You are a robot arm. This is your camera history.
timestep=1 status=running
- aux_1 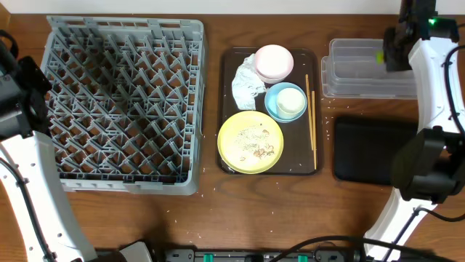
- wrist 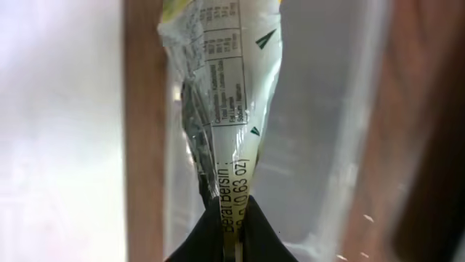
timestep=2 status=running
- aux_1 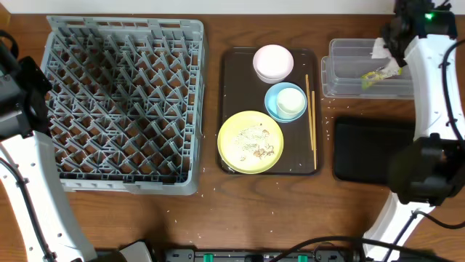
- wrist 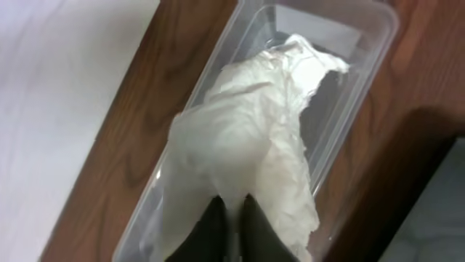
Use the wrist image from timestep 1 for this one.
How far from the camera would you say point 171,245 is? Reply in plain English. Roughly 35.1 centimetres from the viewpoint.
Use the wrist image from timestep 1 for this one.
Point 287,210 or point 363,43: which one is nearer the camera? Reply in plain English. Point 363,43, by the look of it.
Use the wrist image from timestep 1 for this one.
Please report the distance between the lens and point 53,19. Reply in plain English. 25.1 centimetres, roughly.
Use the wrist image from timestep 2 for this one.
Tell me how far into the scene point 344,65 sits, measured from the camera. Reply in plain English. The camera is 27.7 centimetres from point 344,65.
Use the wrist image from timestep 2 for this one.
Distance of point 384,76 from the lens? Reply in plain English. Somewhere near 26.9 centimetres.
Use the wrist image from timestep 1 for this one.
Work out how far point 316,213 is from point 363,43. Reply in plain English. Just about 16.8 centimetres.
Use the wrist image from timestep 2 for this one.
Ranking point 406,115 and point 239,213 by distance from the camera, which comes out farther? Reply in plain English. Point 406,115.
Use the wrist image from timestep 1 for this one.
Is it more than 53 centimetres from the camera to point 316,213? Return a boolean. false
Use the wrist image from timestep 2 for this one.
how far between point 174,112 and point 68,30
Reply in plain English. ~15.2 centimetres
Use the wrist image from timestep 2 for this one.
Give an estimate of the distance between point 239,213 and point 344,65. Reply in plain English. 25.5 centimetres
